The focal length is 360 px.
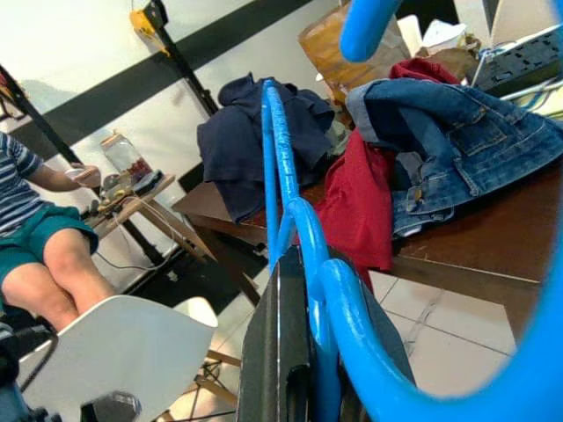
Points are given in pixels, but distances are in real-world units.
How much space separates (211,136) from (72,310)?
68.3cm

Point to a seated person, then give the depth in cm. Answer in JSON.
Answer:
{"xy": [39, 237], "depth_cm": 112.8}

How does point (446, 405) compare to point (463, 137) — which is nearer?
point (446, 405)

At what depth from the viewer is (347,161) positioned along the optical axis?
1.705 feet

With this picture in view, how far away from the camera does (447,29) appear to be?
73.9 cm

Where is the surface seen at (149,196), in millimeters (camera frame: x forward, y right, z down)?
(1533, -566, -38)

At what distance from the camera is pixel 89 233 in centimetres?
123.8

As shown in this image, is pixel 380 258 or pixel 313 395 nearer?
pixel 313 395

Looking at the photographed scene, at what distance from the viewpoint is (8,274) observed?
1.010 meters

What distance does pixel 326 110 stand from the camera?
85.1 cm

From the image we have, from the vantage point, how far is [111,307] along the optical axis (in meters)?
0.710

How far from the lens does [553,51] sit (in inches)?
21.72

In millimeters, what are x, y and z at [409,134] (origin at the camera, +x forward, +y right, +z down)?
(499, 181, -100)

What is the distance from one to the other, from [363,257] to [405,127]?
19.0cm

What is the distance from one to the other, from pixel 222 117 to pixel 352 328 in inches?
31.79

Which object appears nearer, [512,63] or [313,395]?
[313,395]

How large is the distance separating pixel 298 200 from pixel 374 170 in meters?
0.427

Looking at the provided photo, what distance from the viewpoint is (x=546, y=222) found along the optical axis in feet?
1.214
